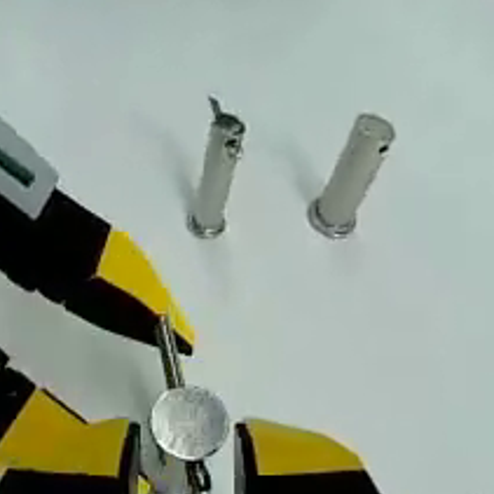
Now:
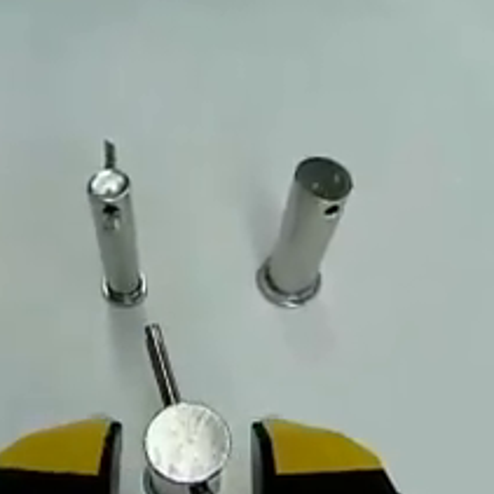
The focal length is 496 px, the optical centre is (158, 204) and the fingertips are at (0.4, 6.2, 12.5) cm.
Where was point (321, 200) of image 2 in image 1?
[375, 141]
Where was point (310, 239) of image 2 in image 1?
[359, 175]
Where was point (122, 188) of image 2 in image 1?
[240, 129]
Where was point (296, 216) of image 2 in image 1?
[350, 156]
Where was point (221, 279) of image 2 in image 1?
[278, 219]
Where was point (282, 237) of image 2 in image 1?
[335, 174]
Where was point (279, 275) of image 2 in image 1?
[328, 209]
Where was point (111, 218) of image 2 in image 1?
[230, 151]
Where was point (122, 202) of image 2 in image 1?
[240, 139]
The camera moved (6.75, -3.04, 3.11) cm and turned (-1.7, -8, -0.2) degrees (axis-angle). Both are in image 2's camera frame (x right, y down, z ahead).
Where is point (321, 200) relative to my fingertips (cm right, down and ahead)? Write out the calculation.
Same point in image 1: (375, 141)
Lens distortion: too large to triangulate
Depth ≈ 15.2 cm
Right of the camera ≈ 5.2 cm
Down from the camera ≈ -0.1 cm
From the fingertips = (right, down, depth) - fingertips = (5.2, -0.1, 15.2) - (0.4, 6.2, 12.5) = (4.8, -6.3, 2.7) cm
If I closed now, would that point be between the fingertips? no
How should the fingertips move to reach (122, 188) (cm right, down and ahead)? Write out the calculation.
Same point in image 1: (240, 129)
Lens distortion: small
With the camera's turn undone = (240, 129) rotated by (1.7, 8, 0.2) degrees = (314, 111)
Disparity in x = 314 - 122 = 192 px
Pixels from centre = 314 - 158 = 156 px
Depth = (focal length · move right - pixels from centre · move ahead) / disparity = (496 · 6.75 - 156 · 3.11) / 192 = (3348 - 485.16) / 192 = 2862.84 / 192 = 14.9 cm
Right of the camera = (x - centre x) · depth / focal length = (122 - 158) · 14.9 / 496 = -1.1 cm
Down from the camera = (y - centre y) · depth / focal length = (188 - 204) · 14.9 / 496 = -0.5 cm
From the fingertips = (right, down, depth) - fingertips = (-1.1, -0.5, 14.9) - (0.4, 6.2, 12.5) = (-1.5, -6.7, 2.4) cm
If I closed now, would that point be between the fingertips? no
